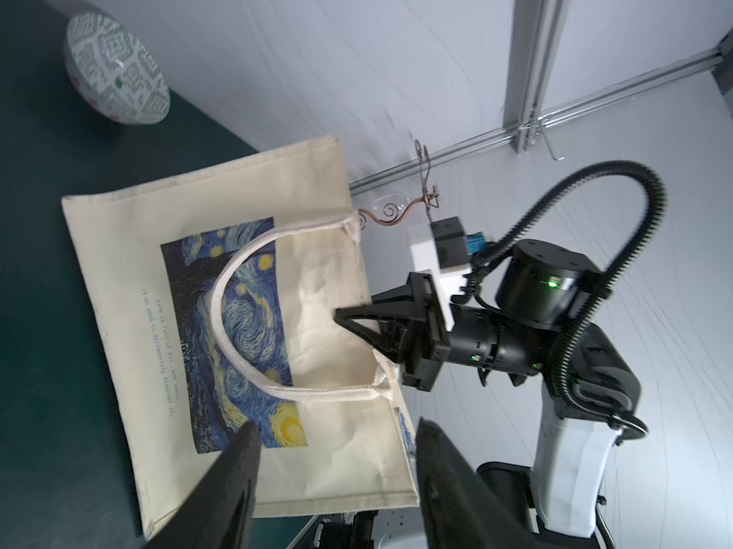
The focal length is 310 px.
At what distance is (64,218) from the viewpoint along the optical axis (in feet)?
0.989

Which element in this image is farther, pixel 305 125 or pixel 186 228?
pixel 305 125

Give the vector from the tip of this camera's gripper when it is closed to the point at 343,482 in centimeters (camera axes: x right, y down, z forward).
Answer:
(-1.5, 14.3, 21.1)

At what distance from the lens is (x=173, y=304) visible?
0.318 metres

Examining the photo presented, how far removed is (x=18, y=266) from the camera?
0.260 metres

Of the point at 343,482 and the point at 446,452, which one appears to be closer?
the point at 446,452

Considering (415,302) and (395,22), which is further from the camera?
(395,22)

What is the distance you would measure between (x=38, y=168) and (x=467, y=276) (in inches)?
17.13

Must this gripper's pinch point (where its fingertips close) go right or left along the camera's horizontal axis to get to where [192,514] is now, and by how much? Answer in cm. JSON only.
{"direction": "left", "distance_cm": 2.6}

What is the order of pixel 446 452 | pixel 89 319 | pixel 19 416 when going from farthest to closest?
pixel 89 319
pixel 19 416
pixel 446 452

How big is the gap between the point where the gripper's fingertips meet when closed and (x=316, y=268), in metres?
0.213

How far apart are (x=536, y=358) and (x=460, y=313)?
0.080m

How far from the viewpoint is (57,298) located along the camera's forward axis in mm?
283

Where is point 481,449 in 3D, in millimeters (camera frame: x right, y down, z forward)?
(286, 411, 809)

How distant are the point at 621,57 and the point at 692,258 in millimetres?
416

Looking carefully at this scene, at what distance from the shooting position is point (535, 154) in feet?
2.748

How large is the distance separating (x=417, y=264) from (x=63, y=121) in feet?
1.372

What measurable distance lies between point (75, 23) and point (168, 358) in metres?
0.354

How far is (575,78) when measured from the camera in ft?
2.302

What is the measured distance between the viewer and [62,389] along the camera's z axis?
275 millimetres

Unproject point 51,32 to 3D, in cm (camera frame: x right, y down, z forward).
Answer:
(-36.7, -26.4, 32.3)

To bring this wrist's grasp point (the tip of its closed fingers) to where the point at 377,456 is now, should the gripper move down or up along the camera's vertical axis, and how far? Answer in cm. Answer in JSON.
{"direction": "down", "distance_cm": 11.6}

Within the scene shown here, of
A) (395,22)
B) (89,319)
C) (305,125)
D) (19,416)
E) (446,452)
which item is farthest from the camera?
(305,125)

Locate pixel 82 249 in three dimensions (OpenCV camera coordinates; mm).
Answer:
(-303, -25, 303)

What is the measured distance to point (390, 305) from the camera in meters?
0.299

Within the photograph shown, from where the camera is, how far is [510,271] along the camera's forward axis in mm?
299

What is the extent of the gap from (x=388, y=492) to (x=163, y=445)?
9.84 inches
